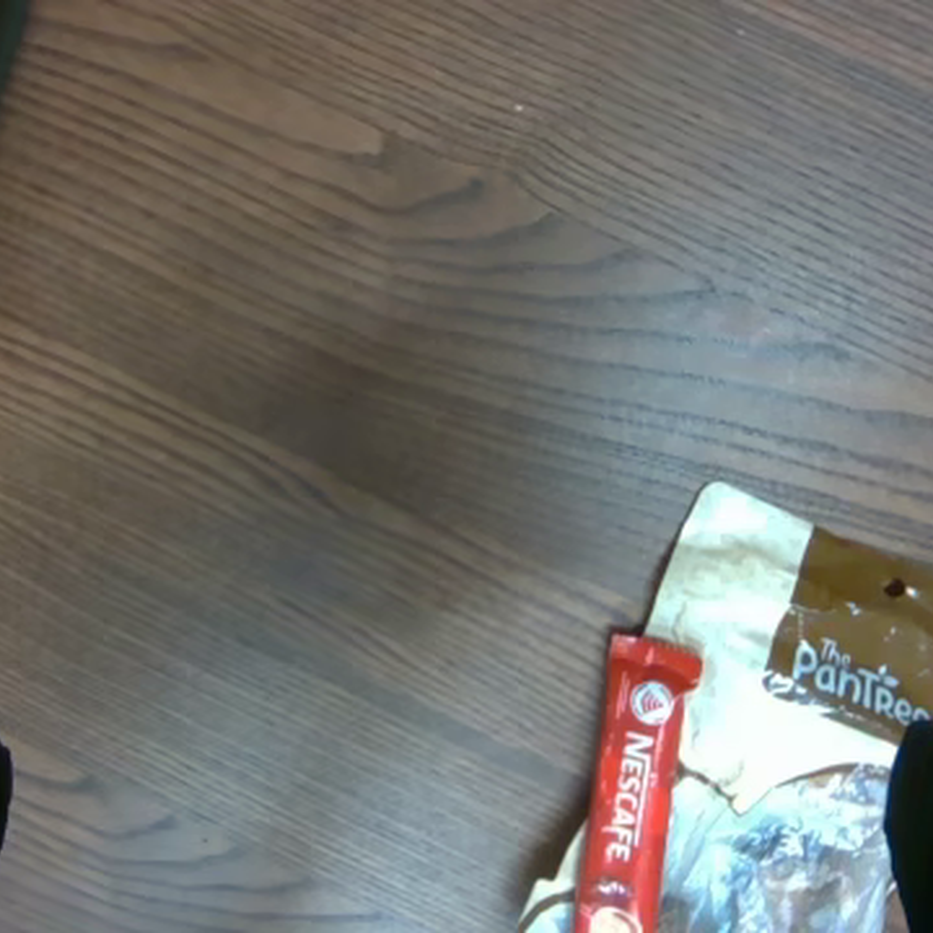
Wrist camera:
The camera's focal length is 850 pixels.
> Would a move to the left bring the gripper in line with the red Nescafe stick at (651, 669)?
no
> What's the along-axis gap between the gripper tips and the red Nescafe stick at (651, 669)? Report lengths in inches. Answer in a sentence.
In the gripper's forward direction, the gap from the tips to the red Nescafe stick at (651, 669) measures 6.8 inches.
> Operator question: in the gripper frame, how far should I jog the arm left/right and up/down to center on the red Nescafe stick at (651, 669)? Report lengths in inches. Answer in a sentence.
The alignment correction needed for the red Nescafe stick at (651, 669) in the gripper's own frame is 3.1 inches to the right and 5.1 inches down.
